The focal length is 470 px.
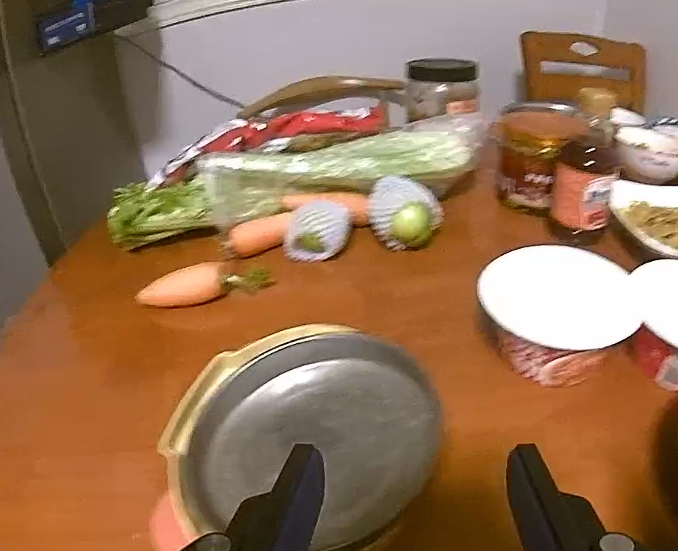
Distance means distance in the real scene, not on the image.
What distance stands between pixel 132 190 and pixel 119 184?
867mm

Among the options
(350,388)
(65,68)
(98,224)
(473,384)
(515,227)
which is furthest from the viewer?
(65,68)

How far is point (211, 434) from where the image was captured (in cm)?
24.9

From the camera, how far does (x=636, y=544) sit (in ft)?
0.197

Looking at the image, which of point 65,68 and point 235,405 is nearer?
point 235,405

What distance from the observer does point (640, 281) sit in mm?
280

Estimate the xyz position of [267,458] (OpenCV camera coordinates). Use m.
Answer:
(-0.041, 0.097, 0.237)

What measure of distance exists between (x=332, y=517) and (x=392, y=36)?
1381 mm

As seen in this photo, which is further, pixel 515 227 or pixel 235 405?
pixel 515 227

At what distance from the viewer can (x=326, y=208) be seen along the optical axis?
1.399 ft

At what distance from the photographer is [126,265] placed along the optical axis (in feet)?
1.588

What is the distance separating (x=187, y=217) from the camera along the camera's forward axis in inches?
18.62

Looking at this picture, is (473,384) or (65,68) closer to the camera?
(473,384)

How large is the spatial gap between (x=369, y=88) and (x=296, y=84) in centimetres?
21.6

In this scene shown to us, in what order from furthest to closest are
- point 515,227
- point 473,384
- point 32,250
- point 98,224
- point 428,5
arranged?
point 428,5 > point 32,250 > point 98,224 > point 515,227 > point 473,384

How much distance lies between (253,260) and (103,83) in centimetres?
103.8

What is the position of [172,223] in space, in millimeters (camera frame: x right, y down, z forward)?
(-177, -58, 473)

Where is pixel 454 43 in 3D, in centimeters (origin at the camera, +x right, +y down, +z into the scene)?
(32.6, -73.3, 130.0)

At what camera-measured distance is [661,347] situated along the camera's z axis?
0.245 meters

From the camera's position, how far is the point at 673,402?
247 mm

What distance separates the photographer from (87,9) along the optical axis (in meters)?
0.726

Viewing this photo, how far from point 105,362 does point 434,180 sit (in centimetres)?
35.9

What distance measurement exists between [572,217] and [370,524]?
345 mm
